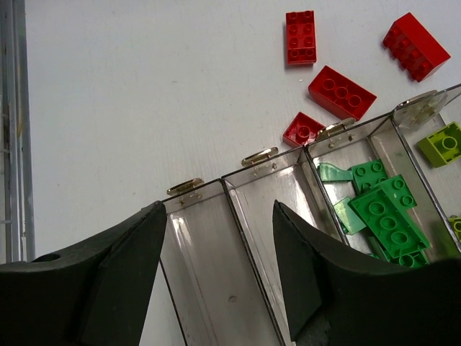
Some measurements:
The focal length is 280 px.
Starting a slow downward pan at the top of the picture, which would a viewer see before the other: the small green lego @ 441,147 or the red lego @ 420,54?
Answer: The red lego
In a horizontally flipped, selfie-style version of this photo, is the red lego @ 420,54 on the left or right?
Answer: Left
